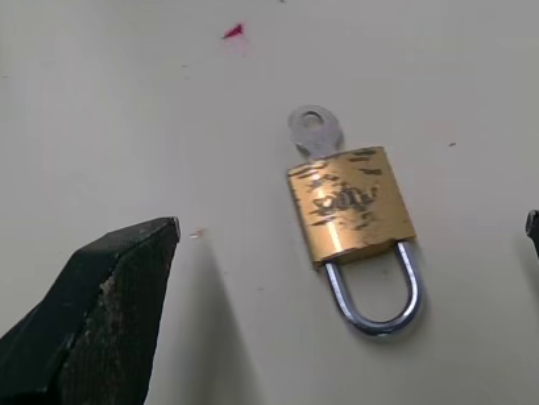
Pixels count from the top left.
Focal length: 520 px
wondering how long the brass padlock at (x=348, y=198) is 55 mm
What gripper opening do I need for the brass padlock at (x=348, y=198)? 22 mm
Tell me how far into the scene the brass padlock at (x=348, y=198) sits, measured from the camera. 108 mm
